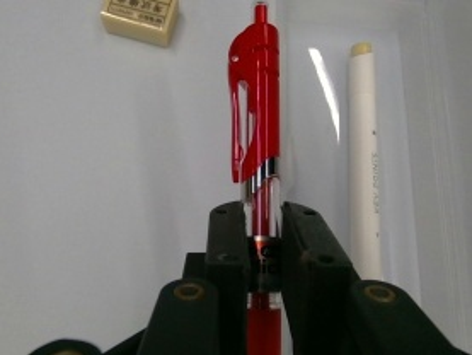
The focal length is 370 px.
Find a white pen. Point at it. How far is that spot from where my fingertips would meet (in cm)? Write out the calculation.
Where the fingertips would meet: pixel (253, 226), depth ≈ 11.2 cm
White pen: pixel (363, 154), depth ≈ 16.6 cm
Forward = object depth − fingertip depth = 16.6 − 11.2 = 5.4 cm
Right of the fingertips ≈ 5.4 cm
Down from the fingertips ≈ -2.9 cm
Total distance = √(forward² + right² + down²) = √(5.4² + 5.4² + (-2.9)²) = 8.2 cm
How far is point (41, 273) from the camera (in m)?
0.156
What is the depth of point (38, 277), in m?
0.155
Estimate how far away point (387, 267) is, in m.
0.168
